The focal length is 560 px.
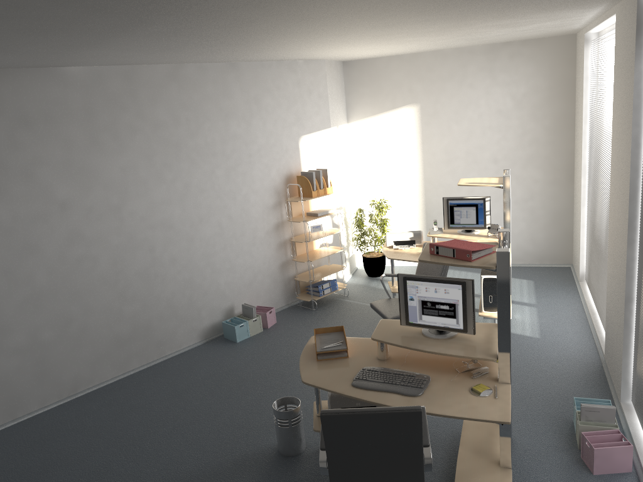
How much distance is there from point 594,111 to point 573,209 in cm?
179

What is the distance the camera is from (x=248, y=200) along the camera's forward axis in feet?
21.2

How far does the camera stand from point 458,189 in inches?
306

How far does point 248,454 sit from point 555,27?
16.6ft

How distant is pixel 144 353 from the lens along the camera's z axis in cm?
574

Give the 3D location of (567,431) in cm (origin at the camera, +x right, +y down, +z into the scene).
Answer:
(179, 139, 406)

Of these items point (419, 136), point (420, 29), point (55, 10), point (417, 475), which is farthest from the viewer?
point (419, 136)

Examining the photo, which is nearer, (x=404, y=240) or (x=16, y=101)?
(x=16, y=101)

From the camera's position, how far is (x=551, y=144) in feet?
23.8

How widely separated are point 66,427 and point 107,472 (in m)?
0.91

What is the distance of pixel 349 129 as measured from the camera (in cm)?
803

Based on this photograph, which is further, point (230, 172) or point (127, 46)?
point (230, 172)

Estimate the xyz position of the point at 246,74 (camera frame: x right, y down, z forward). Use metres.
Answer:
(-0.84, -1.86, 6.25)

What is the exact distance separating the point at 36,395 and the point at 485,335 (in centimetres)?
397

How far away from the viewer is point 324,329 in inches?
164

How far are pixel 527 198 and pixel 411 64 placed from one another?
238cm

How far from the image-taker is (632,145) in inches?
149

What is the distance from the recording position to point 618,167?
4256 mm

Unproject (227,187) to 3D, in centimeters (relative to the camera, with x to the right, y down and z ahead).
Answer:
(-105, -59, 624)

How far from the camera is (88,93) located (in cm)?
506

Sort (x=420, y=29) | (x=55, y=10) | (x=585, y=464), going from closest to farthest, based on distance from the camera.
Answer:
1. (x=55, y=10)
2. (x=585, y=464)
3. (x=420, y=29)

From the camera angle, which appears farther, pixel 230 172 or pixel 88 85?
pixel 230 172

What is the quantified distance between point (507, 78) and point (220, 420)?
548cm
